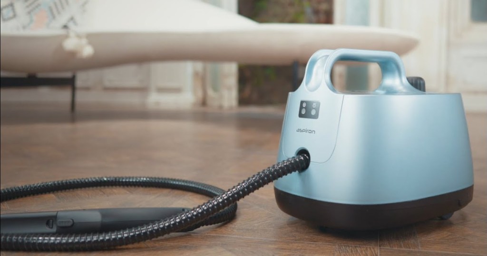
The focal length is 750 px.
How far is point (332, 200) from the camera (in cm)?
111.9
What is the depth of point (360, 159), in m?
1.099
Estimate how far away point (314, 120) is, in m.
1.133
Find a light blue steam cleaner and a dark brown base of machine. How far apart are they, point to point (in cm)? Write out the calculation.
Light blue steam cleaner: at (373, 148), depth ≈ 110.2 cm
Dark brown base of machine: at (372, 211), depth ≈ 111.1 cm
Gap in the image plane ≈ 9.3 cm
Depth gap = 111.1 - 110.2 = 0.9 cm
Straight-line distance = √(gap in the image plane² + depth gap²) = √(9.3² + 0.9²) = 9.3 cm
